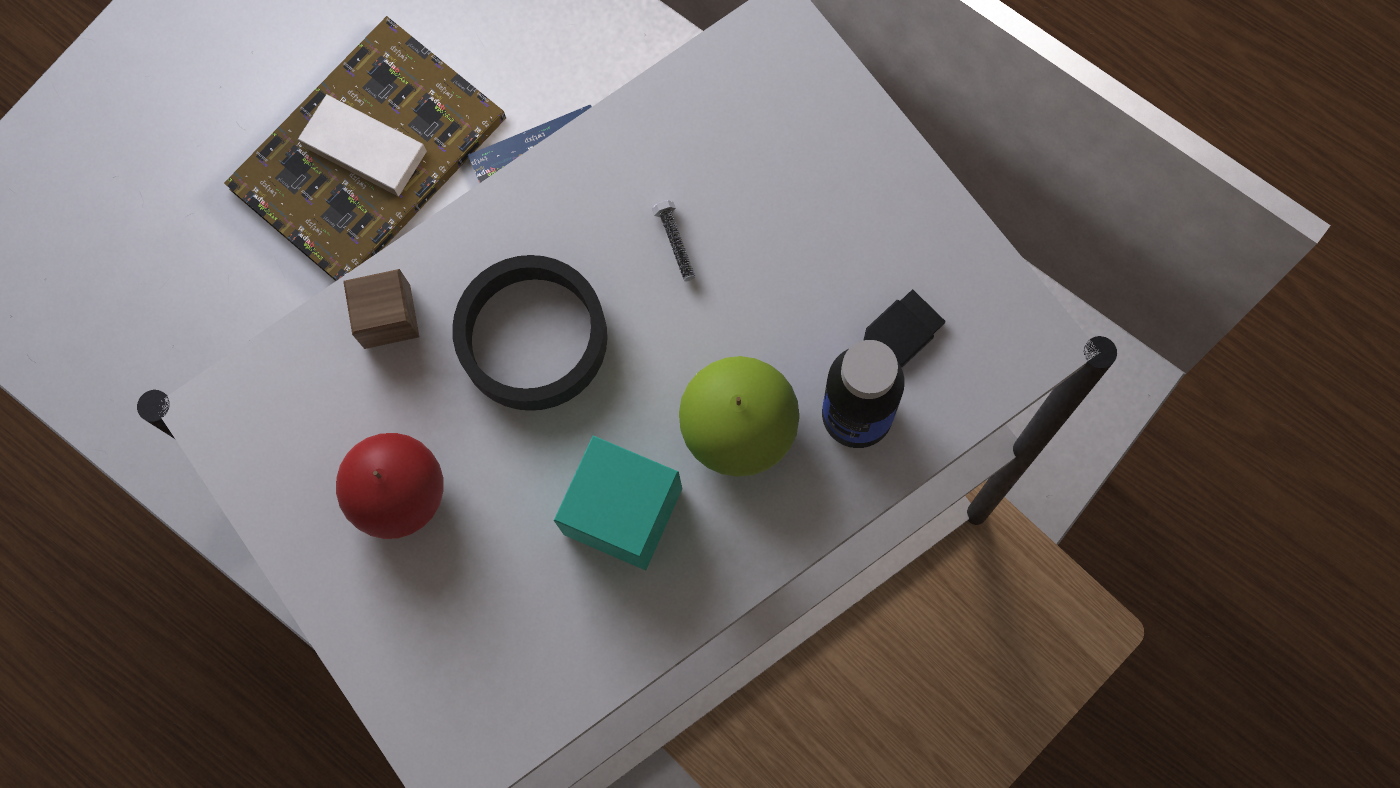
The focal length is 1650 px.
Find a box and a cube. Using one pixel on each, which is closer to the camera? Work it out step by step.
Box: at (362, 145), depth ≈ 163.5 cm
Cube: at (619, 502), depth ≈ 93.6 cm
Depths: 93.6 < 163.5
Closer: cube
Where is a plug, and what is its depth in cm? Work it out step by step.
Position in the image: (905, 327)
Opposite edges: (884, 311), (922, 348)
Apparent span = √((922 - 884)² + (348 - 311)²) = 53 px
Physical span ≈ 3.2 cm
Depth = focal length × physical span / apparent span = 1650 × 3.2 / 53 = 99.6 cm
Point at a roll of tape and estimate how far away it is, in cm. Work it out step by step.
Position in the image: (503, 279)
Opposite edges: (488, 267), (574, 396)
Apparent span = √((574 - 488)² + (396 - 267)²) = 155 px
Physical span ≈ 9.6 cm
Depth = focal length × physical span / apparent span = 1650 × 9.6 / 155 = 102.2 cm
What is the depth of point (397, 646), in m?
0.974
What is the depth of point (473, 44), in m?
1.699
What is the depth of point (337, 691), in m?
2.281
